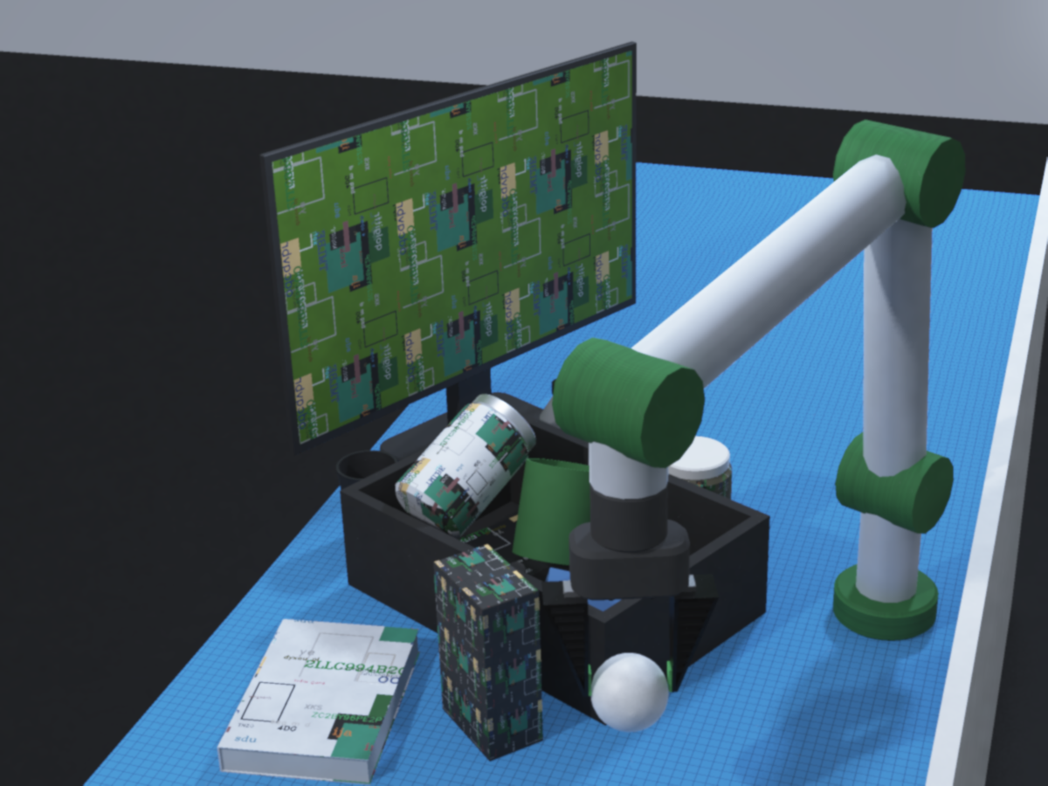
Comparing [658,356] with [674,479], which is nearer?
[658,356]

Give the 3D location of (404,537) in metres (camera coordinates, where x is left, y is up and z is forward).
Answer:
(0.125, -0.151, 1.793)

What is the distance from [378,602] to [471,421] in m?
0.227

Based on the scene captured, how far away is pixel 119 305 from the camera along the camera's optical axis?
4739mm

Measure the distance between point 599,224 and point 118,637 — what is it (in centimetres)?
155.3

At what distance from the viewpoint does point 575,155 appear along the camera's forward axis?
7.032 ft

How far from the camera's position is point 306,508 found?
3.715 metres

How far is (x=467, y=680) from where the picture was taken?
161.7cm

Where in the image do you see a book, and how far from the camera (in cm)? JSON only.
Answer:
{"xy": [321, 702], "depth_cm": 166.3}

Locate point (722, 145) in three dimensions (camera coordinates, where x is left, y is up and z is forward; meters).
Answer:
(-0.674, 0.840, 5.813)

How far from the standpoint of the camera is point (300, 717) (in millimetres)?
1643

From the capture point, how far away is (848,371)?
2.344m

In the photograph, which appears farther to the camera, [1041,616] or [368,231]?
[1041,616]

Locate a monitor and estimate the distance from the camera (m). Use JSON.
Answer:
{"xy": [450, 244], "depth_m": 2.035}

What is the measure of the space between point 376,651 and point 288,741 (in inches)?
6.31

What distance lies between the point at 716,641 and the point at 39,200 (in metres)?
4.231

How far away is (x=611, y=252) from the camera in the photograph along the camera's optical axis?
2.250 meters

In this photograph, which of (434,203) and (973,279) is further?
(973,279)

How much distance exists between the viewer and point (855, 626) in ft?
5.850
